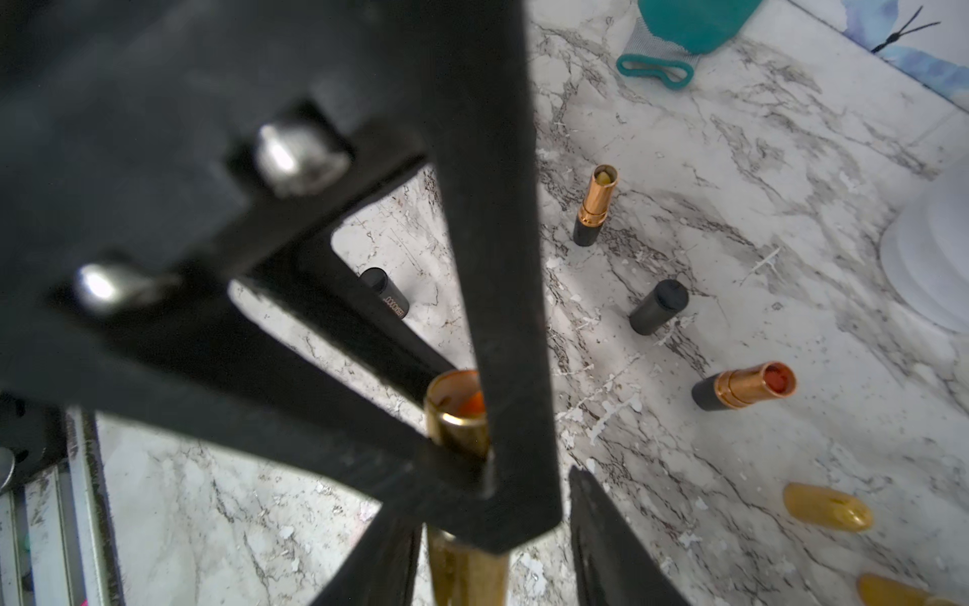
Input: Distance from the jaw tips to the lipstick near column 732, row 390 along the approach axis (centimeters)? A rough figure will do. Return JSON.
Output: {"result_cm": 8}
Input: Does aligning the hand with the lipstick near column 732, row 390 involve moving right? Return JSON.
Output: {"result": true}
